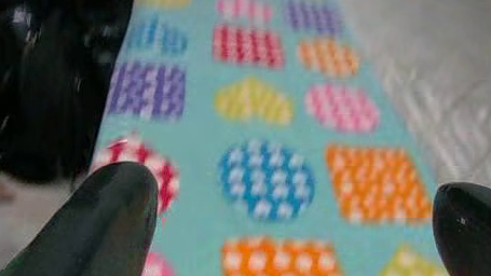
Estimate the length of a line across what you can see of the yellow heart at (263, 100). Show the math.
Real size: about 12.1 cm
Edges: (216, 95), (291, 104)
Size in pixels = sqrt((291 - 216)^2 + (104 - 95)^2) = 76 px
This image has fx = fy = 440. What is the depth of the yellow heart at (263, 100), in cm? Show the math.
Depth = focal length * real size / size in pixels = 440 * 12.1 / 76 = 70.1 cm
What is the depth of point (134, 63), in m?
0.710
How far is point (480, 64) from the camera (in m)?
0.987
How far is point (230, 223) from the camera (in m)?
0.512
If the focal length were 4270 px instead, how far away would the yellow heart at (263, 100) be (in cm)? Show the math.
Depth = focal length * real size / size in pixels = 4270 * 12.1 / 76 = 679.8 cm
